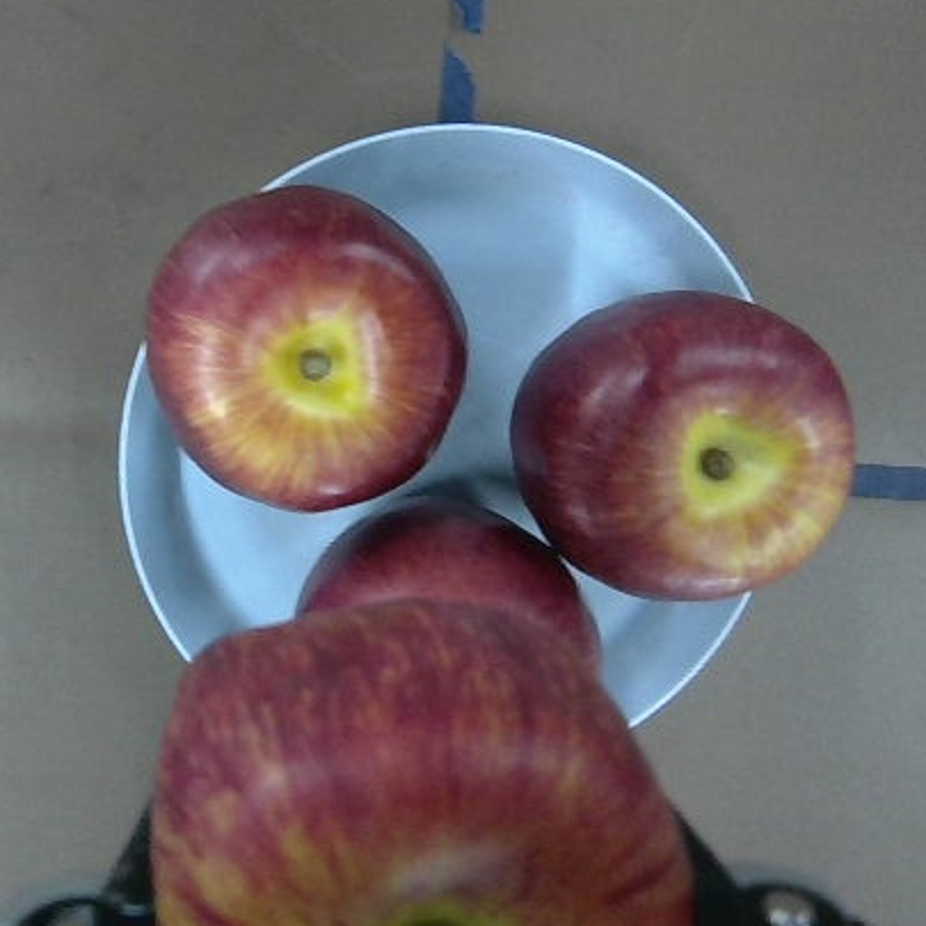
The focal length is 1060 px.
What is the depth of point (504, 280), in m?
0.300
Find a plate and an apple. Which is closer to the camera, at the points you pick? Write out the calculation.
Plate: pixel (540, 229), depth: about 29.7 cm
Apple: pixel (684, 424), depth: about 24.1 cm
Depths: 24.1 < 29.7
Closer: apple
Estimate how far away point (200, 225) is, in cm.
24.2
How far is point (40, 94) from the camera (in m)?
0.291
